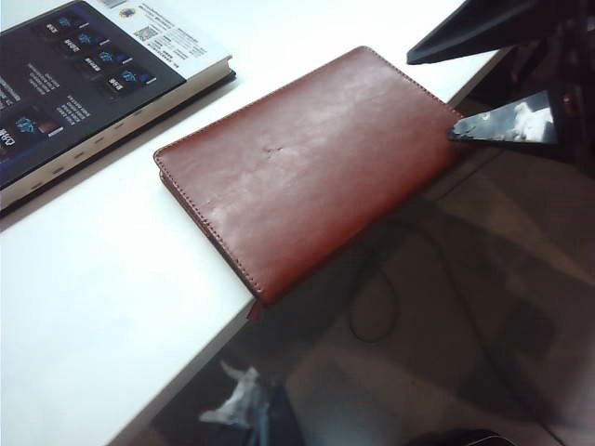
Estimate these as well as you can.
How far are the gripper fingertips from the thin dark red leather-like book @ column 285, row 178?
My estimate: 22.1 centimetres.
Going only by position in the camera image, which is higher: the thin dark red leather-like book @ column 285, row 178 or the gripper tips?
The thin dark red leather-like book @ column 285, row 178 is higher in the camera image.
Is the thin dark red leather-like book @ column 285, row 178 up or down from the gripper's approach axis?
It's down in the gripper's frame.
